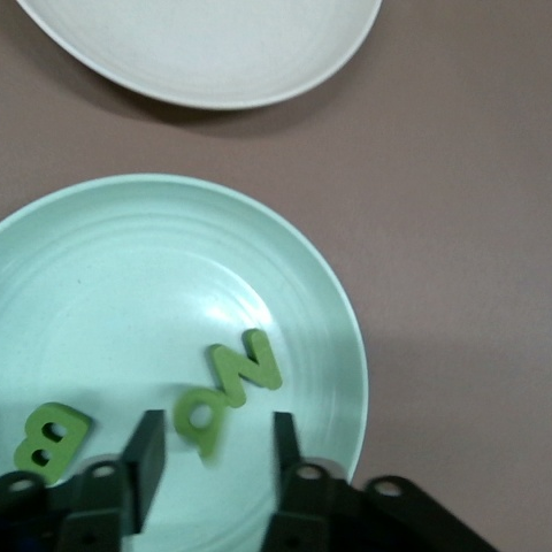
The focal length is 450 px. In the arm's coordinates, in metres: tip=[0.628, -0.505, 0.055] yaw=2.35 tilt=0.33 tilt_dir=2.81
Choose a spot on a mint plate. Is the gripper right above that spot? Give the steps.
Mint plate: pixel (13, 288)
Spot straight below the gripper: (194, 418)
Error right in the image ≈ -0.078 m
Error up in the image ≈ 0.062 m
Image right, in the arm's axes = (cos(yaw), sin(yaw)) = (cos(2.35), sin(2.35)) = (-0.703, 0.711)
Image up, in the arm's axes = (-sin(yaw), cos(yaw)) = (-0.711, -0.703)
Move = error right × image right + error up × image up = -0.078 × (-0.703, 0.711) + 0.062 × (-0.711, -0.703) = (0.011, -0.099) m
Goal = tip + move = (0.628, -0.505) + (0.011, -0.099) = (0.639, -0.604) m
Distance to move = √(0.011² + (-0.099)²) = 0.100 m
Lined up (within 0.02 m)? 0.100 ≥ 0.02, so no
